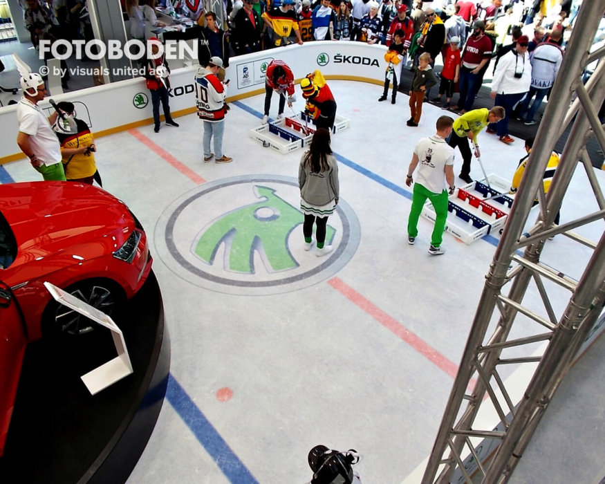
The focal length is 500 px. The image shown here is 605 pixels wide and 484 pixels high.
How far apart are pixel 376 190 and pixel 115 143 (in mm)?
4786

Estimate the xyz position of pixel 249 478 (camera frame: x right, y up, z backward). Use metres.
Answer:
(-0.41, -1.87, -3.91)

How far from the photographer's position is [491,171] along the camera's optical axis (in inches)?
333

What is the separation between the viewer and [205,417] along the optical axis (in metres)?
4.34

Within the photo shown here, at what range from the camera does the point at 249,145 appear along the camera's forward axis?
900 cm

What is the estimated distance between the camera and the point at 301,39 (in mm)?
13008

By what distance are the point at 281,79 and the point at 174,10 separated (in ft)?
25.4

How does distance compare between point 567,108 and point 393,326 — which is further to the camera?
point 393,326

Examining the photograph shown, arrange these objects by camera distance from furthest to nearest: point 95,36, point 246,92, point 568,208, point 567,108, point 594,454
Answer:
1. point 246,92
2. point 95,36
3. point 568,208
4. point 594,454
5. point 567,108

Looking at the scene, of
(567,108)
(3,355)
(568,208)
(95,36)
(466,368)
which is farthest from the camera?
(95,36)

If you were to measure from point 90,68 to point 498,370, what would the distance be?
11576 mm

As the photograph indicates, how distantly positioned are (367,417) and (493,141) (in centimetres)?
686

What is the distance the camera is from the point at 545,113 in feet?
6.93

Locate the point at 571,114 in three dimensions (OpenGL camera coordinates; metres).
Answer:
(1.28, 0.61, -2.36)

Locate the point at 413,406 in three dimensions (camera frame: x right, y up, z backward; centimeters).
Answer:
(100, -149, -449)

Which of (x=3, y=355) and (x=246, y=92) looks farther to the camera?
(x=246, y=92)

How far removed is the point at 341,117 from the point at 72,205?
6328mm

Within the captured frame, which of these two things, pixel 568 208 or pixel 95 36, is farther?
pixel 95 36

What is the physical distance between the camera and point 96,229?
4469mm

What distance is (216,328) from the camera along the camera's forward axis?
17.2 feet

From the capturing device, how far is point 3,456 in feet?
11.6

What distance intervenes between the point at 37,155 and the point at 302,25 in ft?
30.9

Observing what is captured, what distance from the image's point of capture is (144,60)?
9031 mm
